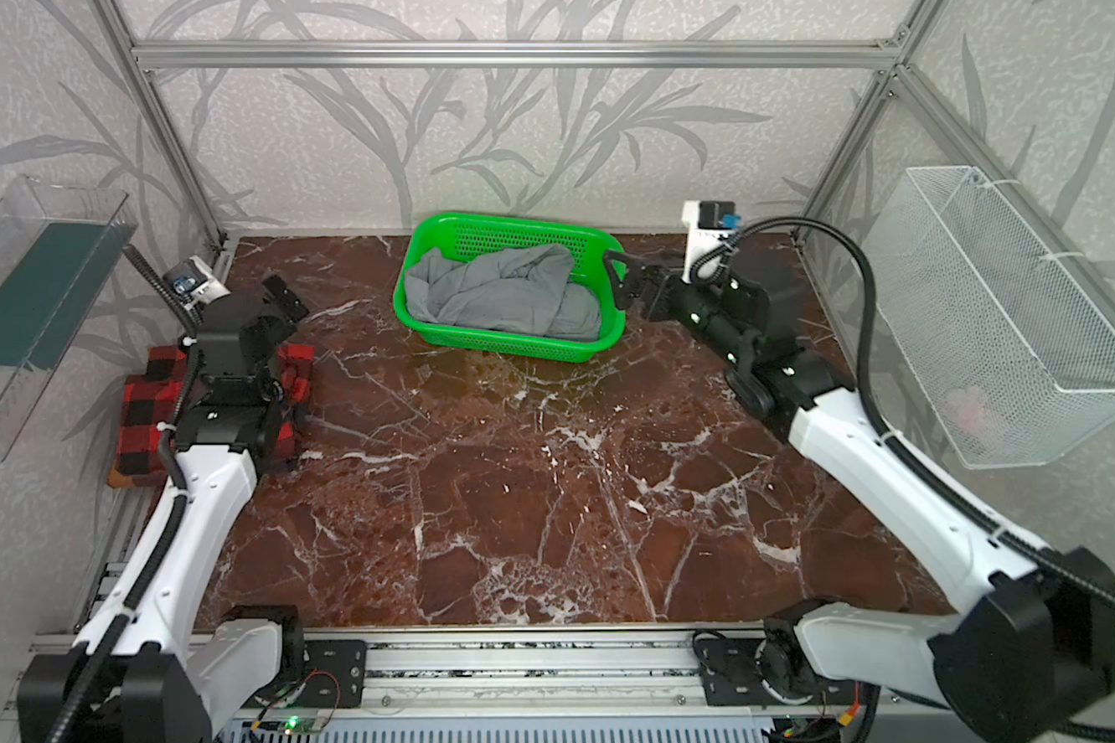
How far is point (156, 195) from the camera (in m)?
1.09
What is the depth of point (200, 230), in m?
1.24
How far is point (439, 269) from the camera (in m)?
1.12
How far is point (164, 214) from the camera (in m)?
1.12
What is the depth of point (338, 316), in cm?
112.8
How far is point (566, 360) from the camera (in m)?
1.04
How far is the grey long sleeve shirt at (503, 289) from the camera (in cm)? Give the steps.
Edge pixels: (503, 246), (503, 332)
Real size: about 15.3 cm
Size in the image = 332 - 246 = 86 px
Focal length: about 620 px
Depth = focal length * real size / size in the image = 620 * 15.3 / 86 = 110.3 cm
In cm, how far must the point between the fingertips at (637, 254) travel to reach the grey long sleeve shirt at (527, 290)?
33.7
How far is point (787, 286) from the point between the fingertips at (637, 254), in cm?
23.2
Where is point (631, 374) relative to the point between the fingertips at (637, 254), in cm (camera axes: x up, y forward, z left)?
-18.9, 26.7, -5.5
